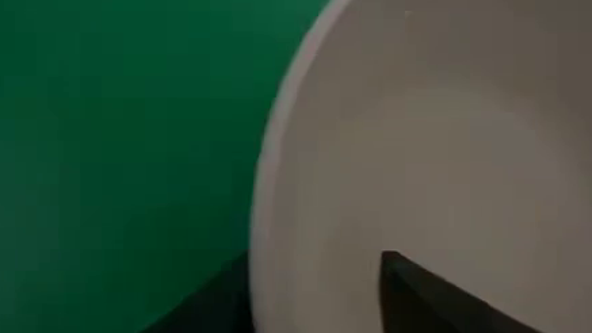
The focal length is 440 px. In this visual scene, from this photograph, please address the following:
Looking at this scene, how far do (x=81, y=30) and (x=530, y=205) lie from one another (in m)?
0.15

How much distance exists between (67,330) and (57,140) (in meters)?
0.06

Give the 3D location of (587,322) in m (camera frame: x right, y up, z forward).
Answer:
(0.088, -0.047, 0.133)

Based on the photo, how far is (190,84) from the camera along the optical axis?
0.484 feet

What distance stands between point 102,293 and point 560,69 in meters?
0.15

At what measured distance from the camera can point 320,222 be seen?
0.381ft

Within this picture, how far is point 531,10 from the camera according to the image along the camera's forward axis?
12.3 centimetres

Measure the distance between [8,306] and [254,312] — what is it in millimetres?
93

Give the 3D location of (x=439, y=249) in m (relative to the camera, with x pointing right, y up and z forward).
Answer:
(0.042, -0.025, 0.130)

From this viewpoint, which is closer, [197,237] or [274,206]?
[274,206]

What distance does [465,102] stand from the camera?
0.14 metres

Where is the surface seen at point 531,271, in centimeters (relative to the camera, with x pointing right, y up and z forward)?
(7.2, -3.2, 13.5)

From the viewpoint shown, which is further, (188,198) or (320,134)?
(188,198)

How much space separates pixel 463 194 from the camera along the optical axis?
0.439ft

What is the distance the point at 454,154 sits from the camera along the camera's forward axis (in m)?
0.13

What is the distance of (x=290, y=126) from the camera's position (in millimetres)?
81

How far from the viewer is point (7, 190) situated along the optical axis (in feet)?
0.42

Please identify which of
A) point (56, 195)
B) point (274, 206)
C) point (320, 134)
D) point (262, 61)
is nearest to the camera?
point (274, 206)

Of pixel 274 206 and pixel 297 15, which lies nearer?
pixel 274 206

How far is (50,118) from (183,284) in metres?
0.07

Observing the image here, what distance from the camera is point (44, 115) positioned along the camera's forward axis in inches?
5.27

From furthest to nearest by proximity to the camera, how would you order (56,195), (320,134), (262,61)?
(262,61), (56,195), (320,134)

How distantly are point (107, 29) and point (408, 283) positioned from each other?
12.3 cm
